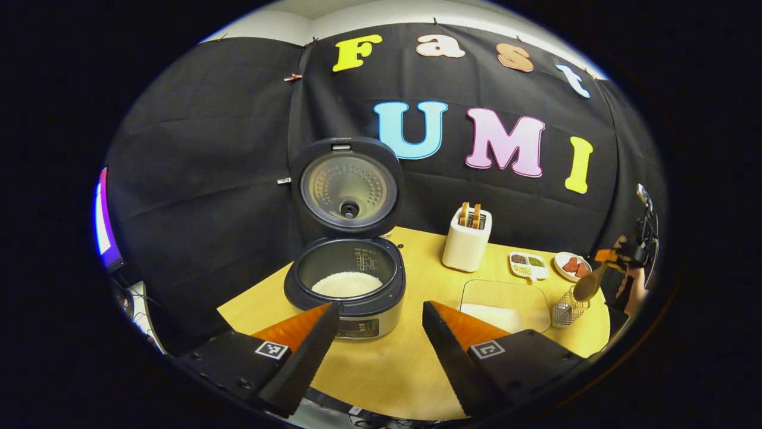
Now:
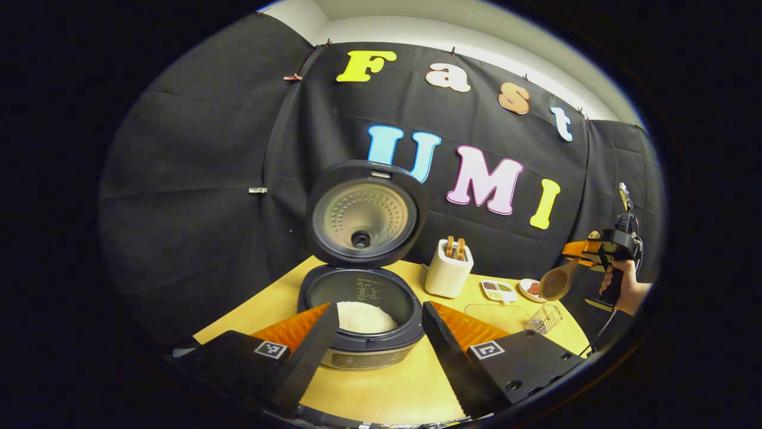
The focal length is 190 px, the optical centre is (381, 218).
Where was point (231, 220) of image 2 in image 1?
[265, 210]
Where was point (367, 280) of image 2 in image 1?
[363, 250]
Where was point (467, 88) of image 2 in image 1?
[461, 53]
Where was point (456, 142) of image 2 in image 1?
[464, 105]
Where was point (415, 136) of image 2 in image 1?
[421, 106]
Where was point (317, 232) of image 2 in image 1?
[310, 207]
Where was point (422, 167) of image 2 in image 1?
[434, 135]
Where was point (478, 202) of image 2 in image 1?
[502, 165]
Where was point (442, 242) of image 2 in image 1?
[459, 209]
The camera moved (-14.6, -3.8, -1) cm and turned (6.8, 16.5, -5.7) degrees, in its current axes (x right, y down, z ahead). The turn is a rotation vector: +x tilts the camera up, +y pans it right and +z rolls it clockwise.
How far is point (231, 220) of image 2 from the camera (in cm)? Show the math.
Same point in image 1: (265, 210)
Lens distortion: too large to triangulate
Depth by eye ≈ 67.2 cm
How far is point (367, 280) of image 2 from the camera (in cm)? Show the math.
Same point in image 1: (363, 250)
Lens distortion: too large to triangulate
Depth by eye ≈ 41.9 cm
